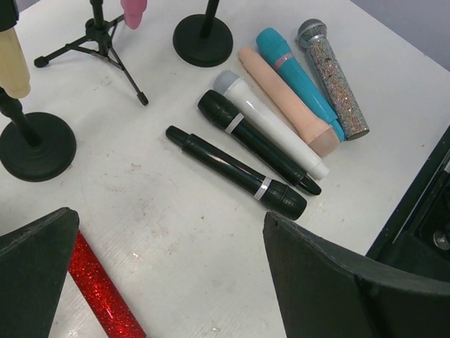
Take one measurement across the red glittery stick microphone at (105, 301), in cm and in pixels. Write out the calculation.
True size: about 3.6 cm
Endpoints: (93, 310), (118, 293)
Apparent size = sqrt((118 - 93)^2 + (310 - 293)^2) = 30 px
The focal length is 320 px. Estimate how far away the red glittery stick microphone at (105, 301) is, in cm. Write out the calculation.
Depth = focal length * true size / apparent size = 320 * 3.6 / 30 = 38.4 cm
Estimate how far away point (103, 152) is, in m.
0.490
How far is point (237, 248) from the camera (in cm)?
46.7
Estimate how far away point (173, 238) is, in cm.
46.1
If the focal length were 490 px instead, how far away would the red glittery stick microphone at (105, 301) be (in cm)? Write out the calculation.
Depth = focal length * true size / apparent size = 490 * 3.6 / 30 = 58.8 cm
